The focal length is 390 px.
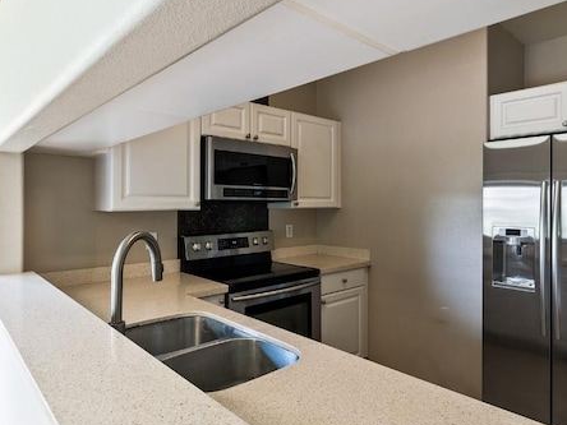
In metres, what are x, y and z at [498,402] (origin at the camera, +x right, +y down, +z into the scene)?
(1.35, 1.20, 2.26)

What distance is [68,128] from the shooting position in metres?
1.56

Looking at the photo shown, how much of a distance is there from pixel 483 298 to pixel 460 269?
26 centimetres

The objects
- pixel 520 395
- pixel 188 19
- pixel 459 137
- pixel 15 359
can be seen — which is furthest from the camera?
pixel 459 137

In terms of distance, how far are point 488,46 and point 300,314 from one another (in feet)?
7.14

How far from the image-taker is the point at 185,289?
2.22 metres

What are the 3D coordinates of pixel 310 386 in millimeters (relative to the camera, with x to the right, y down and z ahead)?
(71, 437, 944)

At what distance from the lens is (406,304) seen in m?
2.87

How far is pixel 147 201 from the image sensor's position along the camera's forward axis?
234 centimetres

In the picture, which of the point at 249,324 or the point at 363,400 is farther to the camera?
the point at 249,324

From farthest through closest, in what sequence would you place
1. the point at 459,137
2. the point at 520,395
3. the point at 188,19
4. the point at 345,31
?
the point at 459,137 → the point at 520,395 → the point at 345,31 → the point at 188,19

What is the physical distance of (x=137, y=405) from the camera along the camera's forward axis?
64cm

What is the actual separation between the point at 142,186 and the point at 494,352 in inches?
93.1

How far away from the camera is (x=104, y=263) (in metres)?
2.51

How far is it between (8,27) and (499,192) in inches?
96.3

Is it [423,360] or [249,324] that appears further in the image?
[423,360]

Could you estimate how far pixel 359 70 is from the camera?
3281mm

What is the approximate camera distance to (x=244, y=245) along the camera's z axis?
3.04 meters

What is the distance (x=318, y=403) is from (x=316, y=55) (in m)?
0.80

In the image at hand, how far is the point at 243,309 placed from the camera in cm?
236

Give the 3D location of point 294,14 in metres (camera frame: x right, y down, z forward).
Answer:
(0.02, -0.36, 0.73)

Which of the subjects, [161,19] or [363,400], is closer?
[161,19]

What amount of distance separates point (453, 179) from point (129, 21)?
2435mm
